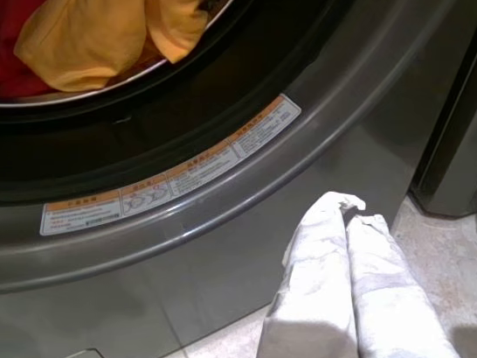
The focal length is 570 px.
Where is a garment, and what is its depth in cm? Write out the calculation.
Pixel: (122, 6)
Opposite edges: (35, 13), (205, 13)
Apparent size = 205 - 35 = 170 px
Actual size ≈ 12.8 cm
Depth = focal length * actual size / apparent size = 570 * 12.8 / 170 = 42.9 cm
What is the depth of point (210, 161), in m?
0.462
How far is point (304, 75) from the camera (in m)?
0.455
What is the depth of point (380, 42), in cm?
45.1
